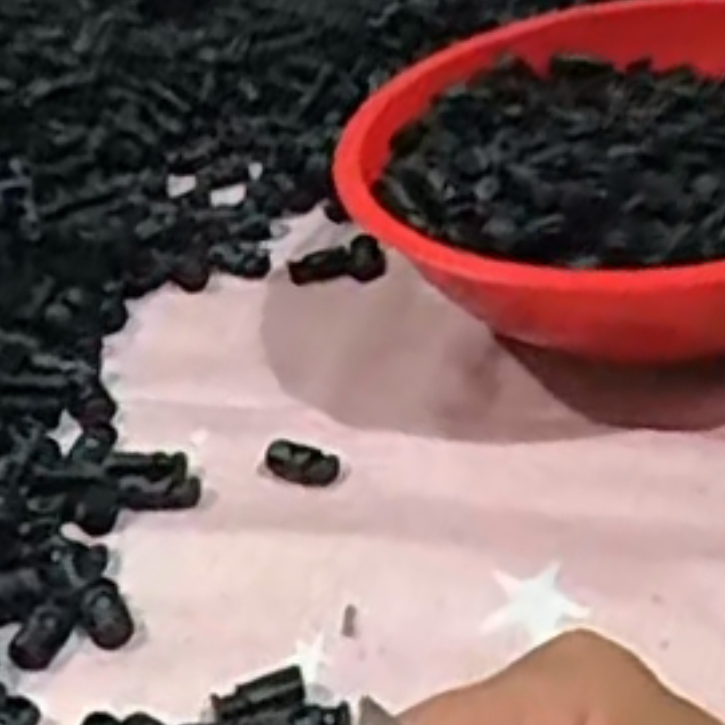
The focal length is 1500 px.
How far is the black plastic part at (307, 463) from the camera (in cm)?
54.6
